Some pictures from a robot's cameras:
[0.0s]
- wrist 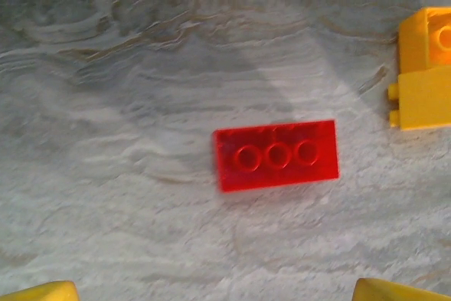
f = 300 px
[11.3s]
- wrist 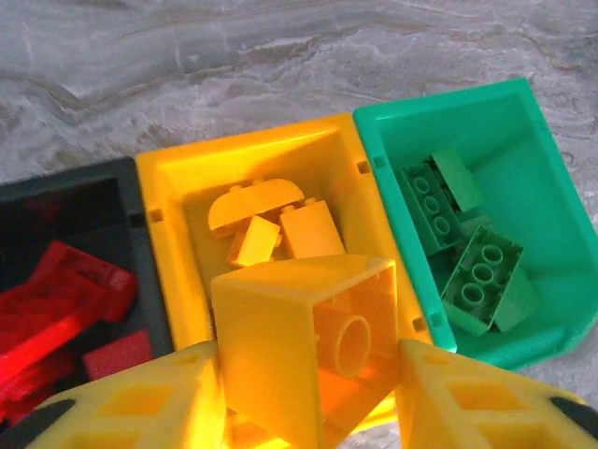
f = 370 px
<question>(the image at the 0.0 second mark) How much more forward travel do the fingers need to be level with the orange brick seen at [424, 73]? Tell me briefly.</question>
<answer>Approximately 4.2in.</answer>
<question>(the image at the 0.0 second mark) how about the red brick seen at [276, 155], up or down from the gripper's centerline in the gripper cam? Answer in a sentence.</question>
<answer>Move the hand up.</answer>
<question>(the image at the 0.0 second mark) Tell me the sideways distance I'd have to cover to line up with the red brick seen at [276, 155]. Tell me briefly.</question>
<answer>About 1.3in right, I think.</answer>
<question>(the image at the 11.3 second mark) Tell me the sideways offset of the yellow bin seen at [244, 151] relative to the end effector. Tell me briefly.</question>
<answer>For the yellow bin seen at [244, 151]: 1.4in left.</answer>
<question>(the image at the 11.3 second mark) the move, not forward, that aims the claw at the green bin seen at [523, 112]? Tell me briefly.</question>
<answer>About 5.4in right and 1.4in up.</answer>
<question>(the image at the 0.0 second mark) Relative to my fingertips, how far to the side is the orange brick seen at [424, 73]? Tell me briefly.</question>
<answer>Maybe 4.5in right.</answer>
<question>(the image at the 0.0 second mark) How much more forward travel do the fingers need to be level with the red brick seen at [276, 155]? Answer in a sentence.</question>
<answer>I'd say 3.1in.</answer>
